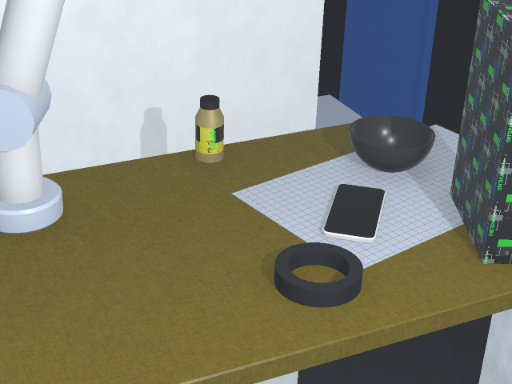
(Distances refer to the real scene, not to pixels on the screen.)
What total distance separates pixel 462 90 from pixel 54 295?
3.337 meters

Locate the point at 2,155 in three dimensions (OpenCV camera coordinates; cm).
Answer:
(-32.6, -4.7, 110.7)

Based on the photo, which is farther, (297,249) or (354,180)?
(354,180)

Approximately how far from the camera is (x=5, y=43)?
104.3 centimetres

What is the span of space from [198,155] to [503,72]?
1.655 feet

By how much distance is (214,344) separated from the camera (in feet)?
3.107

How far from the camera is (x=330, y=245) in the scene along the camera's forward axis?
1092mm

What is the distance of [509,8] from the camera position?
1080 millimetres

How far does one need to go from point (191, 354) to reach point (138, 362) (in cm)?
5.8

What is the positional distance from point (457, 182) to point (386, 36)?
6.644 feet

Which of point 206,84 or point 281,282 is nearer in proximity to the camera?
point 281,282

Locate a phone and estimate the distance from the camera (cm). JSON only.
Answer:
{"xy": [354, 214], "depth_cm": 119.8}

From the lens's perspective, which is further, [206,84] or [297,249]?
[206,84]

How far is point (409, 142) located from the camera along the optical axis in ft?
4.538

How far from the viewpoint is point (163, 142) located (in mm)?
1656

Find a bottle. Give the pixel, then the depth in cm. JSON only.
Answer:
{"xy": [209, 130], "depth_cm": 132.0}

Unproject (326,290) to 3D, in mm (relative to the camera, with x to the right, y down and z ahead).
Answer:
(82, 115, 1002)

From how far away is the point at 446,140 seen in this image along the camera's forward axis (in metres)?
1.449

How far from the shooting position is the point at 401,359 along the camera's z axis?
2285mm
